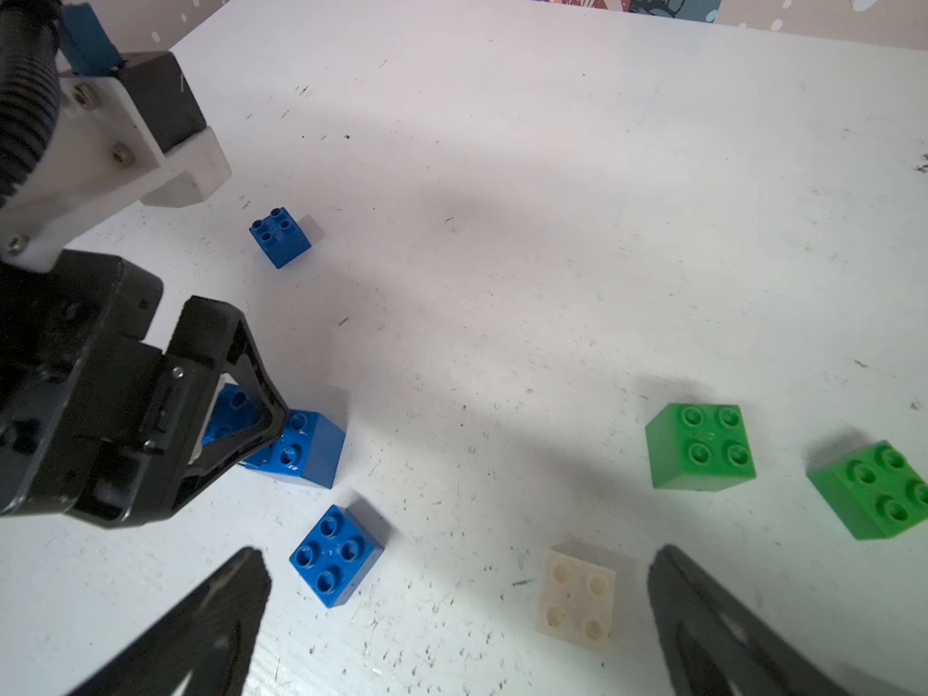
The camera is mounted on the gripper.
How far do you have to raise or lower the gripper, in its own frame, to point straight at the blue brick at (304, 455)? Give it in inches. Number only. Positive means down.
1.9

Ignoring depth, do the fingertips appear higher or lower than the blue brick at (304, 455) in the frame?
lower

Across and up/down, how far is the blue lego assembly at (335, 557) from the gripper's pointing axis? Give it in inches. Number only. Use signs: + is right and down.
[-2.4, 3.4]

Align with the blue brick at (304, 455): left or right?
left

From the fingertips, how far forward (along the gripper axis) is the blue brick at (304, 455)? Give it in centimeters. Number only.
9.2

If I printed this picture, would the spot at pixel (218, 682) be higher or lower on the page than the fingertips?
lower

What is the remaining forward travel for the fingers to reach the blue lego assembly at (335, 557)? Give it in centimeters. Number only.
6.6

